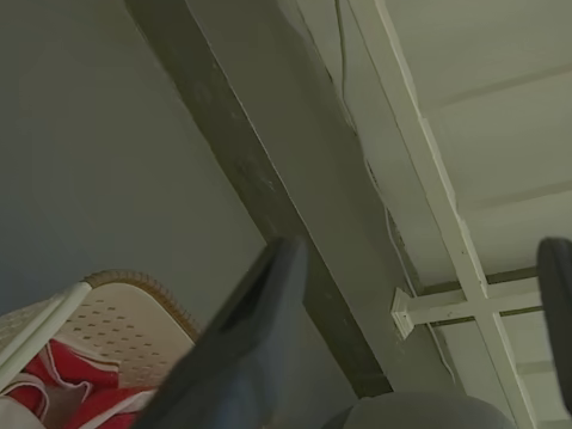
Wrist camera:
**Question:** Is it the case that the surface at x=367, y=307 lies farther from the camera than the surface at x=473, y=353?
**Answer:** No

**Question:** How far is the surface at x=197, y=295 from where the picture was taken in millimetres?
**Answer:** 741

**Question:** More than 2300mm between the camera and the surface at x=315, y=80?
**Answer:** No

